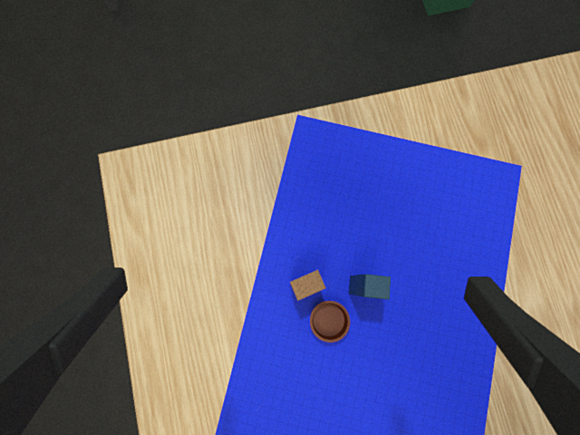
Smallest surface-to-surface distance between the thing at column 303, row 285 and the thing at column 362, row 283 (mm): 31 millimeters
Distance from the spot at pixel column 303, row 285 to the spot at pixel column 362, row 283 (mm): 52 millimeters
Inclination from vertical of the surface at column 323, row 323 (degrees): 90°
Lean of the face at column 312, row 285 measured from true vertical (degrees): 90°
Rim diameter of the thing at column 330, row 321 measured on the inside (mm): 36 millimeters
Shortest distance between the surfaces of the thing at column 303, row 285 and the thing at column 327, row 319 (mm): 14 millimeters
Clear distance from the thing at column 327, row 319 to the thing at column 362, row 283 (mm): 14 millimeters
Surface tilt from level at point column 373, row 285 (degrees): 0°
